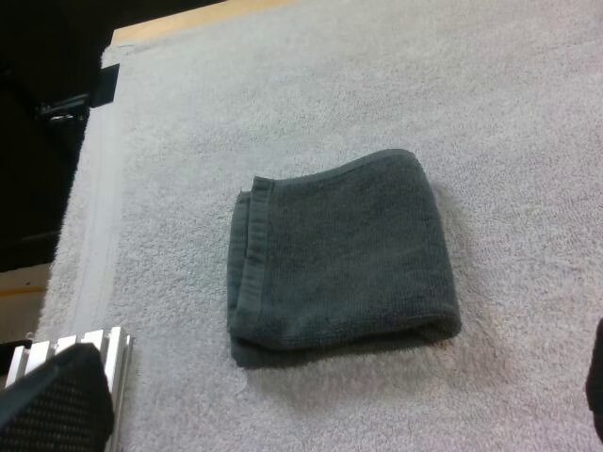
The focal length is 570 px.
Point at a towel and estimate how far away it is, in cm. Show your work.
Position in the image: (340, 263)
Opposite edges: (228, 280), (443, 240)
Span in the image = sqrt((443 - 228)**2 + (280 - 240)**2) = 219 px
Actual span ~ 13.9 cm
Depth = focal length * actual span / span in the image = 570 * 13.9 / 219 = 36.2 cm
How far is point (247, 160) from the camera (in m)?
0.484
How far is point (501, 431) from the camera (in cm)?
30.0
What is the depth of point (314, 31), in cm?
58.7
